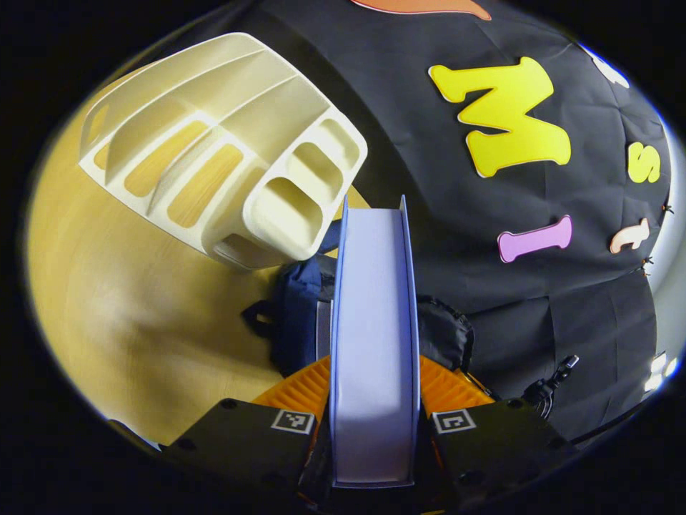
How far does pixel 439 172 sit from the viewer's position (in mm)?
490

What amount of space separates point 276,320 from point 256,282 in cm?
7.6

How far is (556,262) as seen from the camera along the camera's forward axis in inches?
23.67

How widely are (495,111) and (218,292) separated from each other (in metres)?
0.646

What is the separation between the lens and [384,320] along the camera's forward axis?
11.0 centimetres

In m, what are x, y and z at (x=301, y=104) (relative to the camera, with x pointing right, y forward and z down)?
(-0.069, 0.247, -0.241)

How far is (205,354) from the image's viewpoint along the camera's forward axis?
256 mm

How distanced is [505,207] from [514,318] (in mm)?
637

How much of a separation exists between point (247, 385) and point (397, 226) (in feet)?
1.163

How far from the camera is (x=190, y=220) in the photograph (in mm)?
274

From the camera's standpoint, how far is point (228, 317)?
0.982 feet

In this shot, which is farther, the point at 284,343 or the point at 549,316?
the point at 549,316

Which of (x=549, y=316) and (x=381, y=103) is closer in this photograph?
(x=381, y=103)

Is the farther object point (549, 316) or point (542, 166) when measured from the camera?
point (549, 316)

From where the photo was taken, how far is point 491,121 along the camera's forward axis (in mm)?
328

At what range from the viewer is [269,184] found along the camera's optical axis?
22.4 cm

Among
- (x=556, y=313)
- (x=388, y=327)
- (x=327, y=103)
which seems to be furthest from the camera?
(x=556, y=313)

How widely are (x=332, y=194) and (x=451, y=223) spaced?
476 mm

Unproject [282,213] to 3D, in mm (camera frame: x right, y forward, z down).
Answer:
(-68, 243, -55)

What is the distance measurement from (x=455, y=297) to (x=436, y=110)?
0.747 m

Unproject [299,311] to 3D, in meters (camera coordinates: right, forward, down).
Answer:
(-0.072, 0.355, 0.098)

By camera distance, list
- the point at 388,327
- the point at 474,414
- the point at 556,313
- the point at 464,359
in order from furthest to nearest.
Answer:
1. the point at 556,313
2. the point at 464,359
3. the point at 388,327
4. the point at 474,414
